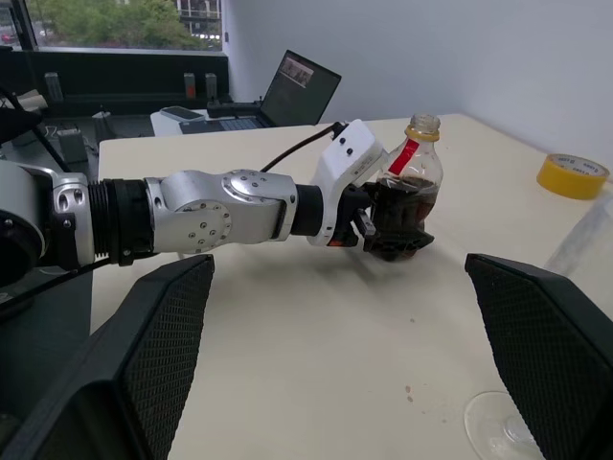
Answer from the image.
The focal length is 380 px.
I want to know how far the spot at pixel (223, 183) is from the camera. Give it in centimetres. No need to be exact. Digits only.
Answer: 30
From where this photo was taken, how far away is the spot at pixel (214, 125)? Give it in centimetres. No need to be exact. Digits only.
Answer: 104
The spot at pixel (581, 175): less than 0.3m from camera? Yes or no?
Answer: no
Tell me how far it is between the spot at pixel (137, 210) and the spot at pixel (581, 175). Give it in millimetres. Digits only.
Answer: 601
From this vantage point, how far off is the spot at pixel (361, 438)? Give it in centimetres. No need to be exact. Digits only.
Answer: 25
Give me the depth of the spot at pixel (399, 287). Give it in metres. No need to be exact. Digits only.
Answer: 0.38
